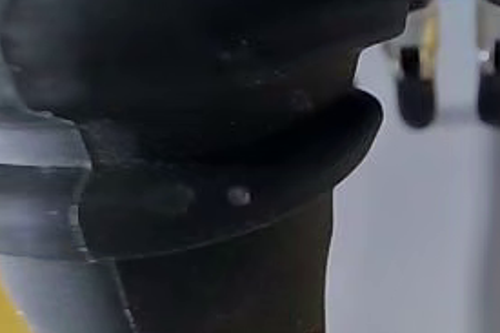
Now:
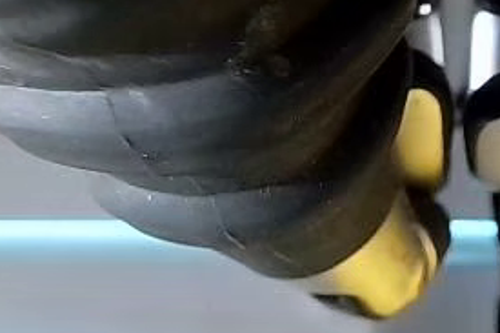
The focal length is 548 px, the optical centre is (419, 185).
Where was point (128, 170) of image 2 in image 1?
on the gripper
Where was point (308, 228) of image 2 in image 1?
on the gripper
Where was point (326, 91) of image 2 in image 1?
on the gripper
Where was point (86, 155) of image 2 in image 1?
on the gripper
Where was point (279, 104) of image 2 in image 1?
on the gripper
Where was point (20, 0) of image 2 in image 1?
on the gripper
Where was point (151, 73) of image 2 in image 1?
on the gripper
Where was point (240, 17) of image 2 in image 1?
on the gripper
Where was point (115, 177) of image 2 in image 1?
on the gripper
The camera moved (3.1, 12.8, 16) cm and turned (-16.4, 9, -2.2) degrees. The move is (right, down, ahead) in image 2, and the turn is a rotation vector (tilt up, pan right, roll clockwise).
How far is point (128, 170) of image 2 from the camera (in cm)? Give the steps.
Same point in image 1: it moves with the camera, so can't triangulate
Estimated depth ≈ 6.6 cm
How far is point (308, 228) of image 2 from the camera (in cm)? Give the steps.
Same point in image 1: it moves with the camera, so can't triangulate
Estimated depth ≈ 7.8 cm
